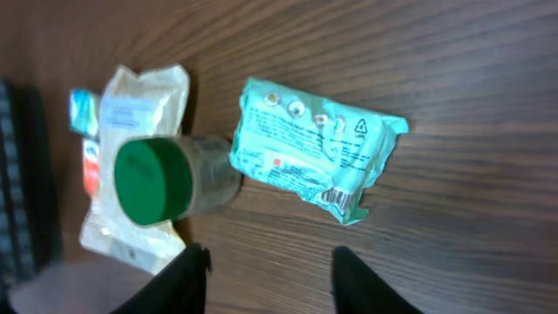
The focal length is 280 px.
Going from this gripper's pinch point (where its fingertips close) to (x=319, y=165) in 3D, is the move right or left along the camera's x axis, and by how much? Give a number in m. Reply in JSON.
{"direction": "right", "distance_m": 0.029}

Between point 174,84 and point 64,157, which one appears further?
point 64,157

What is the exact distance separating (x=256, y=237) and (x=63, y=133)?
0.399 metres

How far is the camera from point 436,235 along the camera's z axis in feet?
0.586

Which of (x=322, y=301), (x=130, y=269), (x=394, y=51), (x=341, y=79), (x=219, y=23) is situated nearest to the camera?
(x=394, y=51)

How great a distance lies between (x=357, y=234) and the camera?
20.7 cm

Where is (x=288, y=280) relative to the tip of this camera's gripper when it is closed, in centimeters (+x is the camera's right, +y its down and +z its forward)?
(1.0, 7.3, 14.9)

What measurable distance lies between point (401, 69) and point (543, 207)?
108 millimetres

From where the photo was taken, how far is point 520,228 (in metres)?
0.156

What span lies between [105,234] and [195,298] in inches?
13.11

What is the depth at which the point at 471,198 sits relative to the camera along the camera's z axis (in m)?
0.167

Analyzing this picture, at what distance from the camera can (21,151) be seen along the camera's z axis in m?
0.457

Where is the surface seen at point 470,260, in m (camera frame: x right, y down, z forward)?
(0.118, 0.063, 0.170)

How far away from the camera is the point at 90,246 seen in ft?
1.132

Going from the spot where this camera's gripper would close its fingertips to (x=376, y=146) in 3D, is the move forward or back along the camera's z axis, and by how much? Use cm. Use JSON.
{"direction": "forward", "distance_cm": 7.8}

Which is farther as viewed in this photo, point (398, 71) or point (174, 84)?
point (174, 84)

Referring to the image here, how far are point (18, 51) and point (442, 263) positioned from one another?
730mm

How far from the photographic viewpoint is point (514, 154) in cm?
15.4

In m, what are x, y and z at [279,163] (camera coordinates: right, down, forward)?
(0.002, 0.006, 0.208)

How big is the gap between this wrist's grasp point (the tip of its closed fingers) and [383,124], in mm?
112

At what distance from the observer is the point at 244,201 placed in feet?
0.858

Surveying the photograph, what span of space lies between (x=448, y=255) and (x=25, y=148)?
2.004ft

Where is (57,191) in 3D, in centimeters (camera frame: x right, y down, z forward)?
(-38.2, 6.2, 48.9)

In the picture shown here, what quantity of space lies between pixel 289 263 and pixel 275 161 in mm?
95

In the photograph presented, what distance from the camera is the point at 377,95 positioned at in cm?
19.0

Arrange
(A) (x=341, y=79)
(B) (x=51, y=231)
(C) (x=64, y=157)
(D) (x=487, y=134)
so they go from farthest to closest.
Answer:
1. (B) (x=51, y=231)
2. (C) (x=64, y=157)
3. (A) (x=341, y=79)
4. (D) (x=487, y=134)

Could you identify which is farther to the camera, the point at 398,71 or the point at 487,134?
the point at 398,71
